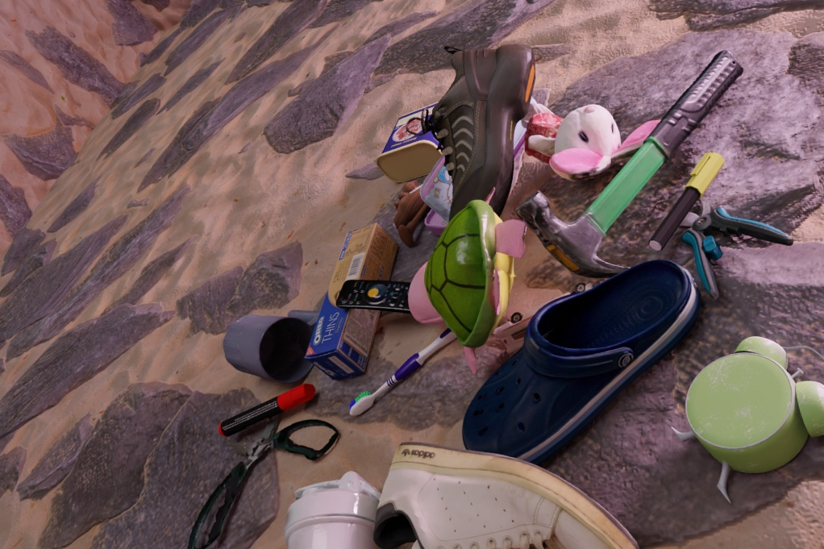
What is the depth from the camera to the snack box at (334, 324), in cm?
93.7
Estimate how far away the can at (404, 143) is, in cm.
109.6
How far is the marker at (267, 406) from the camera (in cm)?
91.6
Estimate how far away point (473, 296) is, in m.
0.68
